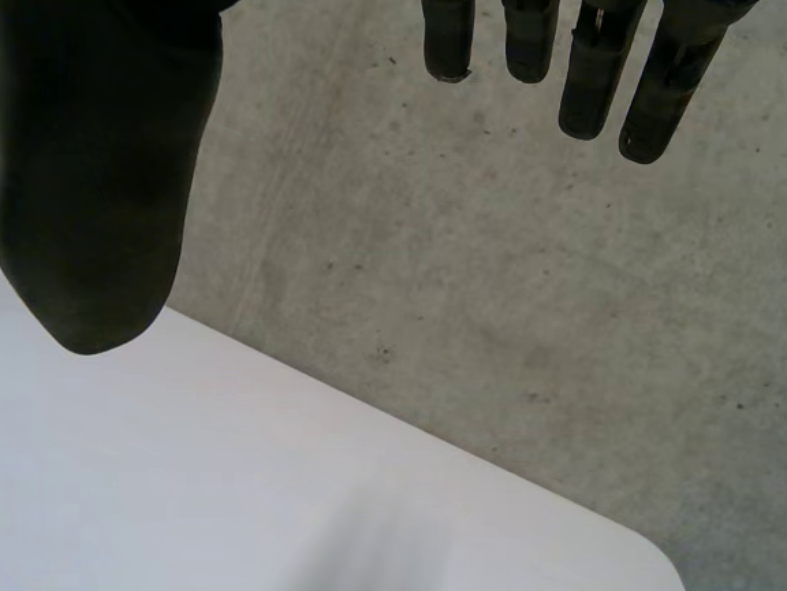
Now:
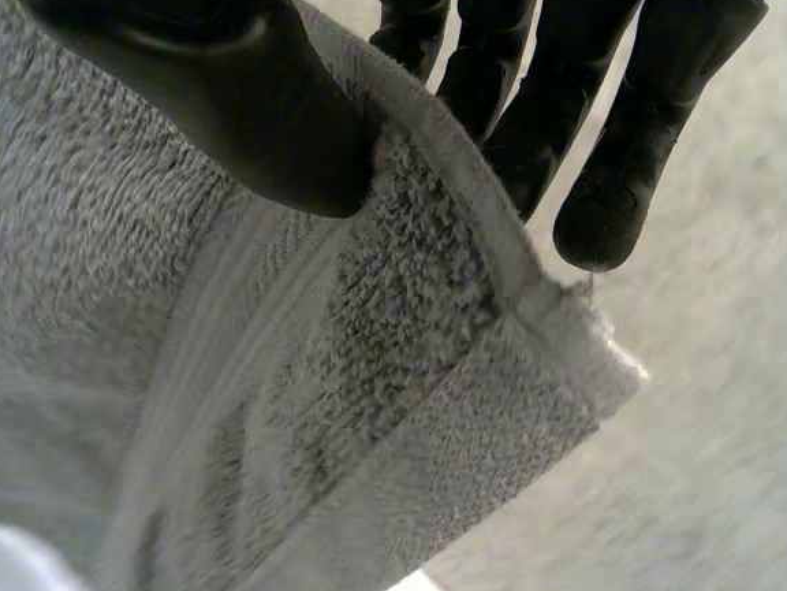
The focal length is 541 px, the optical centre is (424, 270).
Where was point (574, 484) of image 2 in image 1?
[679, 377]
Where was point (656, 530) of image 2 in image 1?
[769, 394]
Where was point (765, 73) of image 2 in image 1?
out of view
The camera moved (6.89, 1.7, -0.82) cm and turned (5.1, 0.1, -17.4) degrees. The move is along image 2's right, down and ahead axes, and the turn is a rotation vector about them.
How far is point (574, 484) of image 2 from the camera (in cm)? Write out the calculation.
Match in image 1: (679, 377)
Lens distortion: small
Without the rotation = (679, 377) rotated by (-5.1, -0.1, 17.4) degrees = (633, 501)
Disparity in x = 633 - 574 = 59 px
Pixels from centre = 633 - 424 = 209 px
Depth = (focal length * move right - pixels from centre * move ahead) / disparity = (541 * 6.89 - 209 * (-0.82)) / 59 = (3727.49 - (-171.38)) / 59 = 3898.87 / 59 = 66.1 cm
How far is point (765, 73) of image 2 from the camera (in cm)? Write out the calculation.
Match in image 1: out of view, so can't triangulate
Depth ≈ 61.5 cm
